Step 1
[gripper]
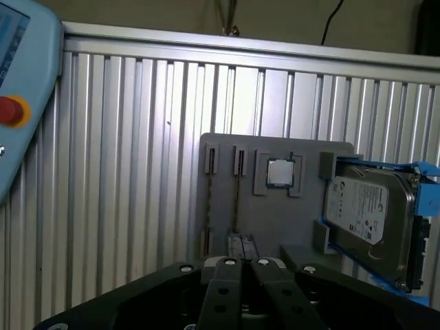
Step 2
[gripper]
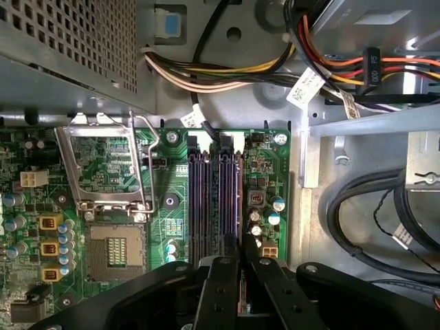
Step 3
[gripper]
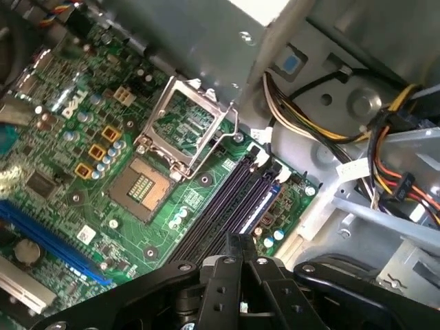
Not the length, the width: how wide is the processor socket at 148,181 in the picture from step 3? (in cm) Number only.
4.0
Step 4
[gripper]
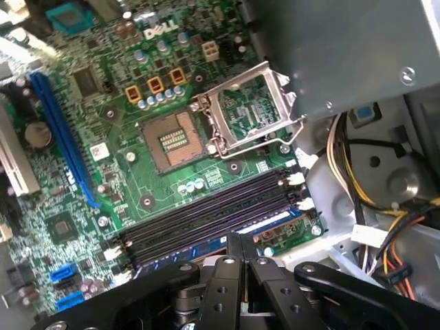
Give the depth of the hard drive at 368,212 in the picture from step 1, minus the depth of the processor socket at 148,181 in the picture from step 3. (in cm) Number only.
5.0
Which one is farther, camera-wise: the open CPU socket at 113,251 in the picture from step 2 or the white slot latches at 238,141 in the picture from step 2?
open CPU socket
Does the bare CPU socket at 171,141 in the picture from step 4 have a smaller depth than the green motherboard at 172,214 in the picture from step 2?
No.
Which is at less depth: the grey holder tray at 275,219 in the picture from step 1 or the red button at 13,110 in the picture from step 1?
red button
